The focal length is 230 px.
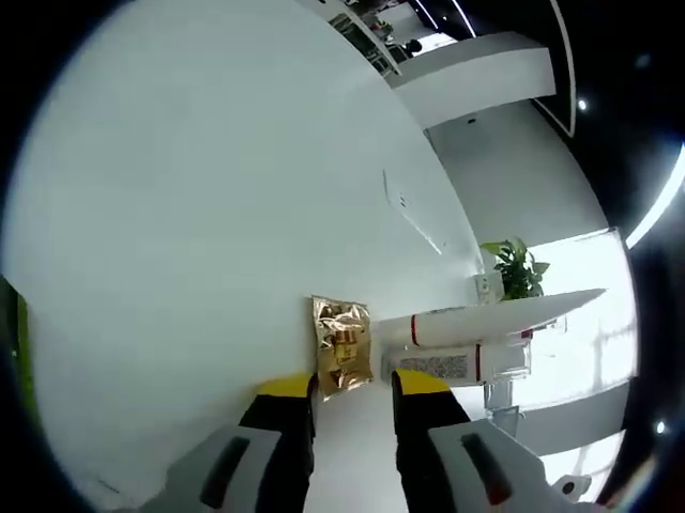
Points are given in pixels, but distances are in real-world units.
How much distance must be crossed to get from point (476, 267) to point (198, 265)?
1.160 metres

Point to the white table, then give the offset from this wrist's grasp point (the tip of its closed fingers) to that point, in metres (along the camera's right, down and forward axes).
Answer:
(193,214), offset (-0.076, -0.079, -0.036)

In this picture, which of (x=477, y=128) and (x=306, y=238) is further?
(x=477, y=128)

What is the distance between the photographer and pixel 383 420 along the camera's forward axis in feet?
0.571

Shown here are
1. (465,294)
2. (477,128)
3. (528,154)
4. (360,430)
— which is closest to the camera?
(360,430)

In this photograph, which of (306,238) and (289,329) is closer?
(289,329)

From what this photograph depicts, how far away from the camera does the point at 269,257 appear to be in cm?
12.3

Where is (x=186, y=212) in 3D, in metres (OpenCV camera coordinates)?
(-0.081, -0.029, 0.086)

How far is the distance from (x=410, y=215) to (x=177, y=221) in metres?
0.311

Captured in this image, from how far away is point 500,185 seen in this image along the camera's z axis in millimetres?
2110

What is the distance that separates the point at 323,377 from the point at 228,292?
0.072 m

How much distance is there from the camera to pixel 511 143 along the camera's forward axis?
203.9cm

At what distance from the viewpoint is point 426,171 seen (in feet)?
1.749

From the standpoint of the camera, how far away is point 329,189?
7.18 inches

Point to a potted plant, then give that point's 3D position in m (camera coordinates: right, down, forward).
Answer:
(519, 273), at (0.713, 0.008, 0.776)

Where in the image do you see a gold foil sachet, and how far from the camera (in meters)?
(343, 347), 0.139 meters

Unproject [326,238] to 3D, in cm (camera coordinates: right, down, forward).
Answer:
(-1.9, -2.4, 16.7)

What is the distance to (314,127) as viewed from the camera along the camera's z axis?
183mm

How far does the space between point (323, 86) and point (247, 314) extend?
0.943 feet

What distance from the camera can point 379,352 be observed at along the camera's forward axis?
0.585 ft
